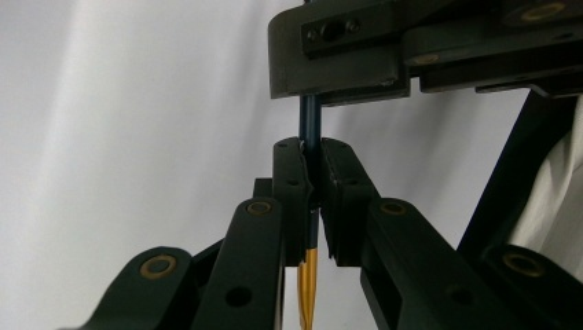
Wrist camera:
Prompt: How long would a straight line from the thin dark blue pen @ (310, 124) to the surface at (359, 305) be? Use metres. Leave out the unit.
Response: 0.136

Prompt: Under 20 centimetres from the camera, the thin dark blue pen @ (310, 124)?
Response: Yes.

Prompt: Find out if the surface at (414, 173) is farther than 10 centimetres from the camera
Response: Yes.

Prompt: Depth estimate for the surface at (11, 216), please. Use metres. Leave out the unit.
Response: 0.155

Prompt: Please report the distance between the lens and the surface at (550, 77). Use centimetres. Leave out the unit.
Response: 9.7

